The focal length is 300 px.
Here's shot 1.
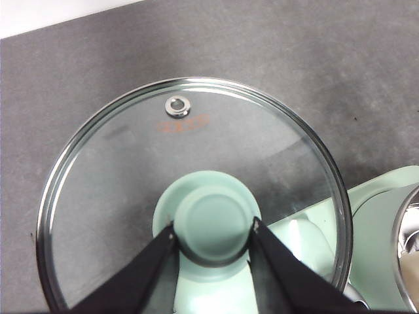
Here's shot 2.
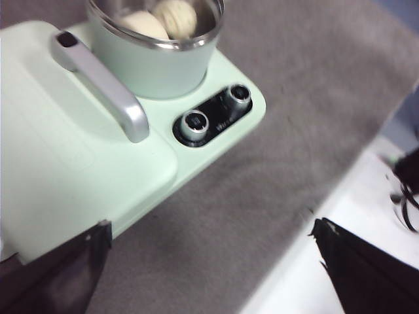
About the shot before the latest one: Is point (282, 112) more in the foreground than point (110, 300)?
no
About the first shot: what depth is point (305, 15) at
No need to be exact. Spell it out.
four hundred eighty millimetres
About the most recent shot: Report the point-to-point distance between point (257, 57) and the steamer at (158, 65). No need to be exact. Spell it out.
two hundred eighty-five millimetres
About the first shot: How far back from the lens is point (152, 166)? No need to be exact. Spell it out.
one hundred eighty-four millimetres
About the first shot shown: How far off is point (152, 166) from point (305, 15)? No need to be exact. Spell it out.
four hundred twenty millimetres
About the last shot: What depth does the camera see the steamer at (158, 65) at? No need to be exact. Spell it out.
three hundred twenty-eight millimetres
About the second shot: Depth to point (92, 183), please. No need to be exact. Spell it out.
two hundred seventy-five millimetres
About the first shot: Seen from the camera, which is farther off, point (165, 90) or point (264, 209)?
point (264, 209)
